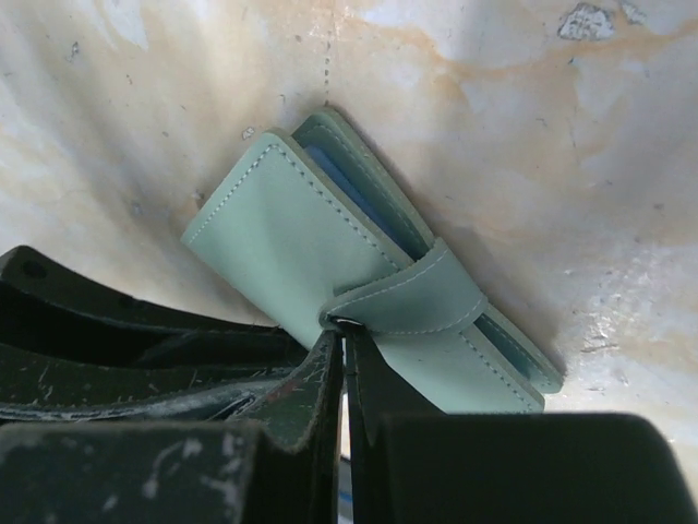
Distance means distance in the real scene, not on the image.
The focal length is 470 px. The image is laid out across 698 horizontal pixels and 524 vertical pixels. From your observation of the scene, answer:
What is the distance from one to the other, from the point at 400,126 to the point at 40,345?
151 millimetres

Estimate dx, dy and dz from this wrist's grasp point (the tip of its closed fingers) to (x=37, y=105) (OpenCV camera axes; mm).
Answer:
(-102, -72, 6)

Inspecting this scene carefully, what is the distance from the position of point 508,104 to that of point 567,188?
20 mm

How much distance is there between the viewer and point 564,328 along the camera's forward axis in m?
0.114

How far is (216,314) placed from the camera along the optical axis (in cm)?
21.8

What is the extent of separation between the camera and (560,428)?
0.033m

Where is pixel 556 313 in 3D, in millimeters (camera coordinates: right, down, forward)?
(50, 12, 112)

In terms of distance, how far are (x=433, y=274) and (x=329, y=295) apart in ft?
0.117

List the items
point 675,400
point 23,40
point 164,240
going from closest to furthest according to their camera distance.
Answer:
point 675,400 < point 23,40 < point 164,240

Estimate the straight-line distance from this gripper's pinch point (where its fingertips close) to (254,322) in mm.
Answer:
70

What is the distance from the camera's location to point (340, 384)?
9.3 centimetres

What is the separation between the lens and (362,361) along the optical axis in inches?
4.21

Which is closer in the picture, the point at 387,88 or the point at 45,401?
the point at 387,88

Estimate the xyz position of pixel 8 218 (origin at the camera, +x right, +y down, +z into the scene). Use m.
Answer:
(-0.184, -0.023, 0.257)

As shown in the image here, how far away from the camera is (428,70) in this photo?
83 millimetres

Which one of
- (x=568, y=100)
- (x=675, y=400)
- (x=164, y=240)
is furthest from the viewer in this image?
(x=164, y=240)

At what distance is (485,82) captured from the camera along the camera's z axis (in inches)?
3.14

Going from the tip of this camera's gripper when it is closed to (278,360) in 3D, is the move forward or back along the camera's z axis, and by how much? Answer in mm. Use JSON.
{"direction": "forward", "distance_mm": 33}

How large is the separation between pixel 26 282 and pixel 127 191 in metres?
0.045

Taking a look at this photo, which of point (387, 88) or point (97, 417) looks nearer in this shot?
point (387, 88)

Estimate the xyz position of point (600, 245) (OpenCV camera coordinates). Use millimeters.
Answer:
(50, -3, 92)

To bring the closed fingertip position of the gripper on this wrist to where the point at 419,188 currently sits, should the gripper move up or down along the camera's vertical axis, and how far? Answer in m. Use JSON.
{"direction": "up", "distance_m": 0.038}

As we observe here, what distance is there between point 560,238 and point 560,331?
31 millimetres

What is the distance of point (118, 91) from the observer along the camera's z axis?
13.0 cm

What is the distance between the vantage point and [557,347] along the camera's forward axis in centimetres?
12.0

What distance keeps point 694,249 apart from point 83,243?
0.241 m

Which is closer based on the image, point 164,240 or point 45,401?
point 45,401
